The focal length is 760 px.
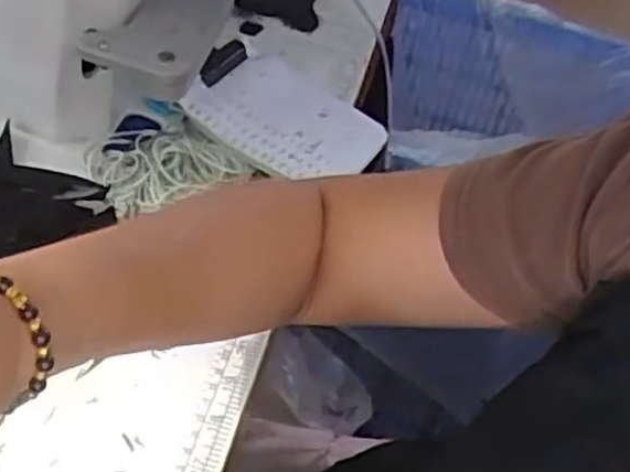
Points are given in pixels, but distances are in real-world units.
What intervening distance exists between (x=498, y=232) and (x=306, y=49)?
1.244 feet

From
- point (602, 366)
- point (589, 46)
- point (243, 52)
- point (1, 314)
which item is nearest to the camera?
point (1, 314)

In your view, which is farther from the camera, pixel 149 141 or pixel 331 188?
pixel 149 141

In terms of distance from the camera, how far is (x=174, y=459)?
384 mm

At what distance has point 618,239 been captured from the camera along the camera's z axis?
10.24 inches

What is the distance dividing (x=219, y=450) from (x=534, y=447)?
7.29 inches

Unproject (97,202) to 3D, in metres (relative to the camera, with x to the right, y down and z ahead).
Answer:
(-0.138, -0.021, 0.475)

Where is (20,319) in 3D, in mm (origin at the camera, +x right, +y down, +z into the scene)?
(-83, 23, 209)

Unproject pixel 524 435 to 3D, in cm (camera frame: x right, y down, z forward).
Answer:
(7.2, 6.8, 26.5)

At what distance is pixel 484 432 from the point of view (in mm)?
287

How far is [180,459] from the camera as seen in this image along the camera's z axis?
0.384 m

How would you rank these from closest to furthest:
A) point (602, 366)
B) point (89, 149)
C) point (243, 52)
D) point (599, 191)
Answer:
point (602, 366)
point (599, 191)
point (89, 149)
point (243, 52)

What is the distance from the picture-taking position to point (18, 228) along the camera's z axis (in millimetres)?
421

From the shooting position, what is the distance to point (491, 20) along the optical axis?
1.055 metres

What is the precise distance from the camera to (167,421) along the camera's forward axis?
39.5cm

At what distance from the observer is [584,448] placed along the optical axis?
23.9 cm

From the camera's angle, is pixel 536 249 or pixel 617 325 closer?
pixel 617 325

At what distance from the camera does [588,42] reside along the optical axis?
1.032m

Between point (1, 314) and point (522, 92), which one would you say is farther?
point (522, 92)

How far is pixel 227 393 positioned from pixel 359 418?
1.039ft

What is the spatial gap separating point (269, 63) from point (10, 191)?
0.238m

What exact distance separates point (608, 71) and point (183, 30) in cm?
69.3

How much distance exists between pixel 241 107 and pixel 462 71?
24.71 inches
